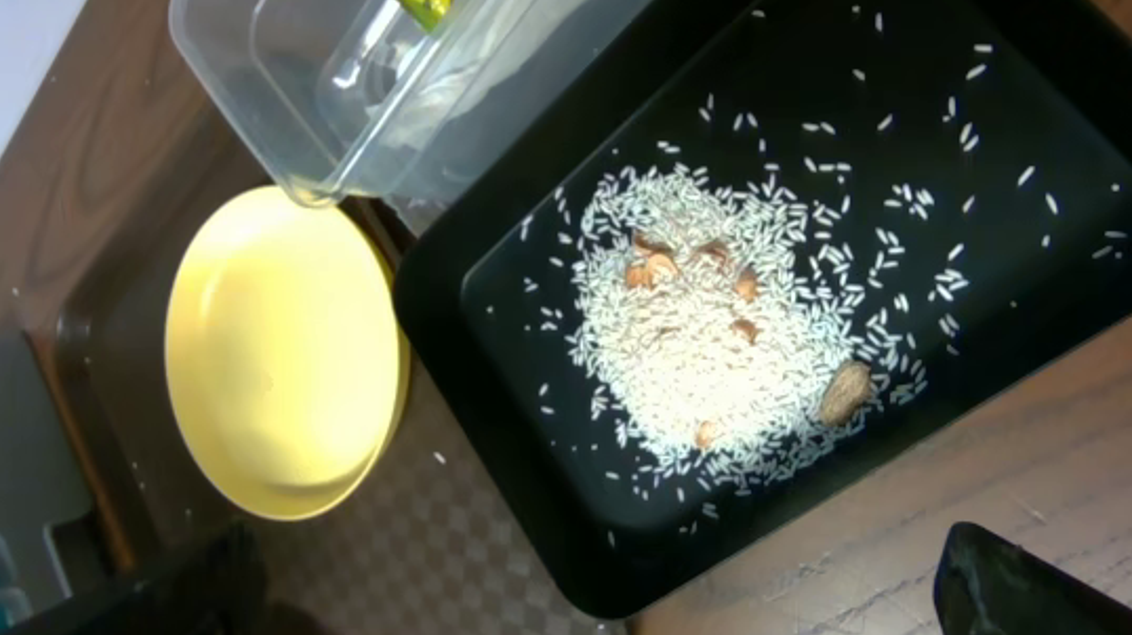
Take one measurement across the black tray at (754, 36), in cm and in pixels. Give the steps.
Real size ≈ 27.8 cm
Opposite edges: (458, 412), (1106, 20)
Size in pixels = sqrt((1106 - 458)^2 + (412 - 20)^2) = 757 px
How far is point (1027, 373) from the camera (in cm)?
22.0
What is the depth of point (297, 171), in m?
0.266
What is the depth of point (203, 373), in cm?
43.0
